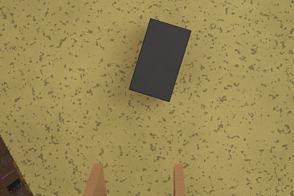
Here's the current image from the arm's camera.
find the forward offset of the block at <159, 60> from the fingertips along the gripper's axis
It's 106 millimetres.
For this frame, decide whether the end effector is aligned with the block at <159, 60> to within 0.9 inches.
yes
